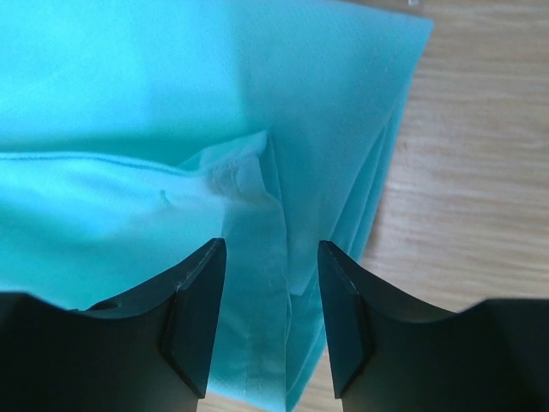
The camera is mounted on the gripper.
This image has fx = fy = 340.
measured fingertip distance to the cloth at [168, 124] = 71 mm.
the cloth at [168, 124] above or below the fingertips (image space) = Above.
